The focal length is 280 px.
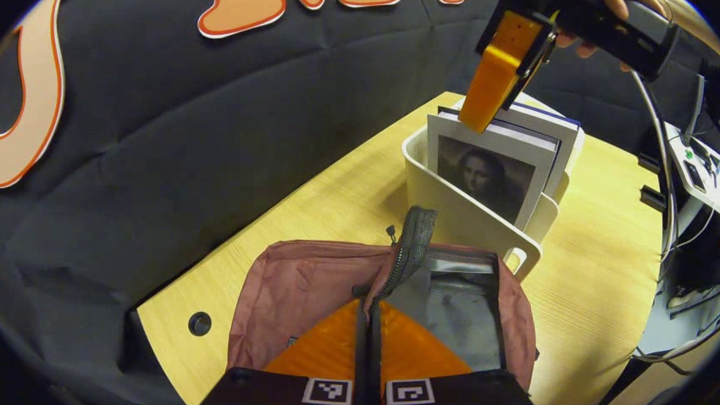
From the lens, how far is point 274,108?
0.375m

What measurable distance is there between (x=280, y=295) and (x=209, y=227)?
0.222 meters

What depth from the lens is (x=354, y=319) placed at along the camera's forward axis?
0.121 m

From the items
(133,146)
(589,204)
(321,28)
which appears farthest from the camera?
(589,204)

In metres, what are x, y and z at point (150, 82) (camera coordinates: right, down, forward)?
(-0.240, -0.153, 0.209)

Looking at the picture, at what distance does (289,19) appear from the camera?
0.281m

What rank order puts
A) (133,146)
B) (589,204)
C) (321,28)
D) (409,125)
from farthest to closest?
(409,125) → (589,204) → (321,28) → (133,146)

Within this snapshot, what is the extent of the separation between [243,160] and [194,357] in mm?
408

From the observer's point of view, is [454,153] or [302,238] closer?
[454,153]

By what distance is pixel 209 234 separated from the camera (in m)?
0.439

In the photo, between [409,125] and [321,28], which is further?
[409,125]

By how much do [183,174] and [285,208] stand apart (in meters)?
0.243

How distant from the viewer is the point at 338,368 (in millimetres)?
81

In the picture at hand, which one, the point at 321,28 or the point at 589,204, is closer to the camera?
the point at 321,28

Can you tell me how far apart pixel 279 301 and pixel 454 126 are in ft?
1.047

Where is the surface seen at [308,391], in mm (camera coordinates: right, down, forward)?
(-16, 65, 61)

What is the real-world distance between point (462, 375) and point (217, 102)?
1.258ft

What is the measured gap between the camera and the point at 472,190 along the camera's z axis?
33.9 cm

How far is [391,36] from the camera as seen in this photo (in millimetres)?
440

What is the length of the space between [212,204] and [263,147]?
0.453ft

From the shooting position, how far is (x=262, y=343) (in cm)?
26.3

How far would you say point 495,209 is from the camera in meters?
0.329

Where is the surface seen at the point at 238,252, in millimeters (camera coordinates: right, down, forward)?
(-233, 111, 475)
